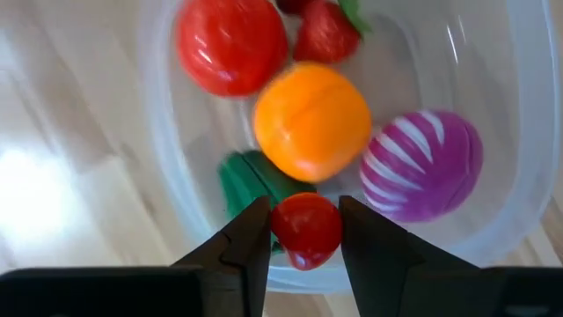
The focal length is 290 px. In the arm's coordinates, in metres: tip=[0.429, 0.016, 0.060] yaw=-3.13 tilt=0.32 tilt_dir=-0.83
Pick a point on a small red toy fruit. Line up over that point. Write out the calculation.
Small red toy fruit: at (306, 231)
Spot straight below the gripper: (309, 210)
Error right in the image: about 0.001 m
Error up in the image: about -0.001 m
Image right, in the arm's axes = (cos(yaw), sin(yaw)) = (cos(-3.13), sin(-3.13)) = (-1.000, -0.012)
Image up, in the arm's axes = (-sin(yaw), cos(yaw)) = (0.012, -1.000)
Move = error right * image right + error up * image up = 0.001 * (-1.000, -0.012) + (-0.001) * (0.012, -1.000) = (-0.001, 0.001) m
New position = tip + move = (0.429, 0.016) + (-0.001, 0.001) = (0.428, 0.017) m
Length of the move = sqrt((-0.001)^2 + 0.001^2) = 0.001 m
Lined up before the move (within 0.02 m)? 0.001 < 0.02, so yes
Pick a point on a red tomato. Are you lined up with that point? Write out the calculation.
Red tomato: at (230, 44)
Spot straight below the gripper: (309, 210)
Error right in the image: about -0.039 m
Error up in the image: about 0.069 m
Image right, in the arm's axes = (cos(yaw), sin(yaw)) = (cos(-3.13), sin(-3.13)) = (-1.000, -0.012)
Image up, in the arm's axes = (-sin(yaw), cos(yaw)) = (0.012, -1.000)
Move = error right * image right + error up * image up = -0.039 * (-1.000, -0.012) + 0.069 * (0.012, -1.000) = (0.040, -0.069) m
New position = tip + move = (0.429, 0.016) + (0.040, -0.069) = (0.469, -0.053) m
Length of the move = sqrt(0.040^2 + (-0.069)^2) = 0.080 m
Lined up (within 0.02 m)? 0.080 >= 0.02, so no
